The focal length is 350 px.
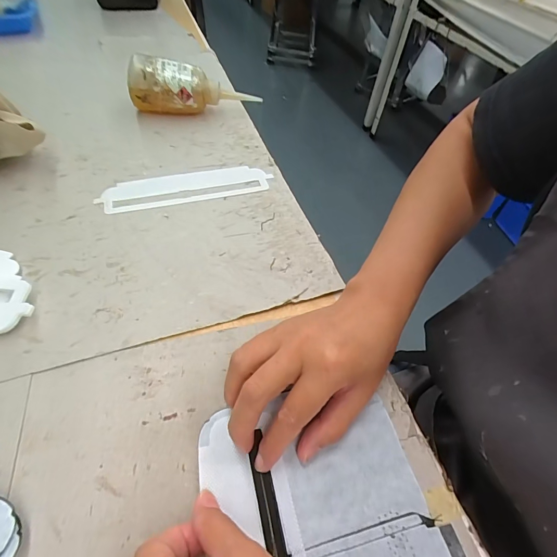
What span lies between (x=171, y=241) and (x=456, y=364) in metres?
0.272

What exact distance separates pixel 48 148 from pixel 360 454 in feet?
1.513

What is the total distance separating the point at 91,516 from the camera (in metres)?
0.207

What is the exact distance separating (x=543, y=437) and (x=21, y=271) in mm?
395

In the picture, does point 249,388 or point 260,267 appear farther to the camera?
point 260,267

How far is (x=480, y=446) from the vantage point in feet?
0.728

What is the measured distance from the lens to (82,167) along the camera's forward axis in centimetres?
40.4

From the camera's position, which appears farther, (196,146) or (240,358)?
(196,146)

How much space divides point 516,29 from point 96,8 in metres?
1.239

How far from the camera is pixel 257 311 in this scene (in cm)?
29.7

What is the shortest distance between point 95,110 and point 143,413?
16.49 inches

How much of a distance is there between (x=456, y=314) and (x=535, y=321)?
6.7cm

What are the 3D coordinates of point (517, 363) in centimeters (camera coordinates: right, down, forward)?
(15.2, 5.4, 22.3)

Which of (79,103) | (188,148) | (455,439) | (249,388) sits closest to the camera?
(249,388)

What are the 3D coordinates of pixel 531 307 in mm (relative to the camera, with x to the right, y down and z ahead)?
(161, 18, 223)

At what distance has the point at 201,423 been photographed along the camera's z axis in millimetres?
243

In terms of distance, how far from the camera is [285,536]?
206mm

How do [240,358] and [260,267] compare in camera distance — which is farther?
[260,267]

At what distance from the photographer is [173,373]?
263 mm

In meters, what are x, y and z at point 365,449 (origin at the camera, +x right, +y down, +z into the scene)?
(0.059, 0.115, 0.237)

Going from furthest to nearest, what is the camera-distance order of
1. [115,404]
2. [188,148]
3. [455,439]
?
[188,148] → [455,439] → [115,404]

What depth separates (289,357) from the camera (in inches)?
8.54

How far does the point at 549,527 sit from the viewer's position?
17.8 centimetres
